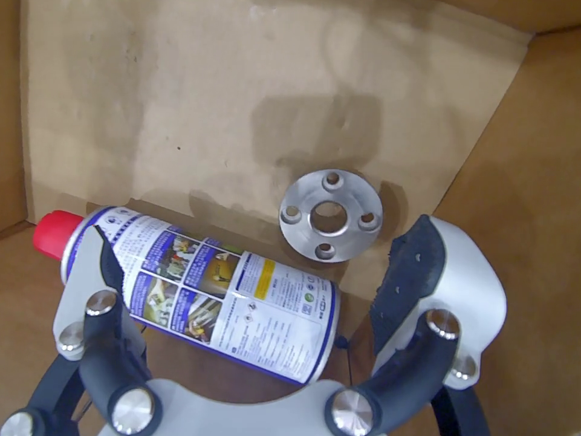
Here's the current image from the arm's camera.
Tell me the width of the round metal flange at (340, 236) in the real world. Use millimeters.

56 millimeters

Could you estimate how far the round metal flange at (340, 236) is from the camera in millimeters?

164 millimeters

